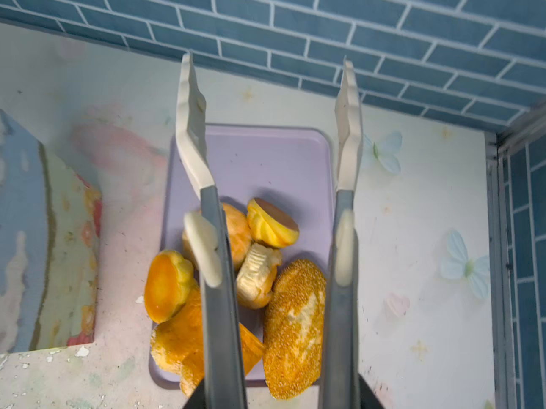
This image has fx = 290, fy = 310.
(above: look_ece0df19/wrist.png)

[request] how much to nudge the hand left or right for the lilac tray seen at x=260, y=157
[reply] 2.4 cm left.
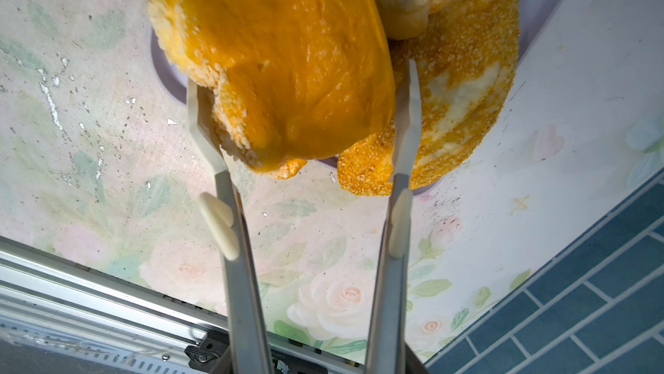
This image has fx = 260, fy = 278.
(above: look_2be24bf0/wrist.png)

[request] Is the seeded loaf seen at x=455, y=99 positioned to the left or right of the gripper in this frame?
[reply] Right.
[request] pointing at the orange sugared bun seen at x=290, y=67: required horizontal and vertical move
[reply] 0.8 cm left; 8.8 cm up.
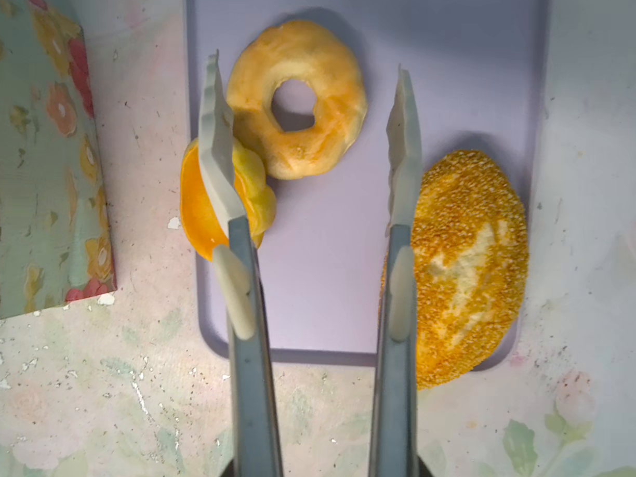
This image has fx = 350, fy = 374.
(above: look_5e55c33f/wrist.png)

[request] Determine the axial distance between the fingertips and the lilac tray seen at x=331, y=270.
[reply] 20.5 cm.
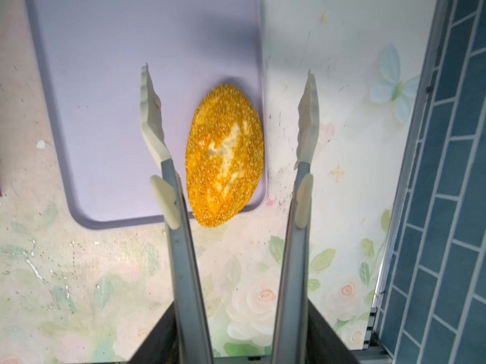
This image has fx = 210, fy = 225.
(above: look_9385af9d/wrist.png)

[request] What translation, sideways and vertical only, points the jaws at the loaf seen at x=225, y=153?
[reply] 1.0 cm left; 1.7 cm up.
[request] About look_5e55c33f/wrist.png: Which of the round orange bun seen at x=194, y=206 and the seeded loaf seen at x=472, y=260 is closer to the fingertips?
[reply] The seeded loaf.
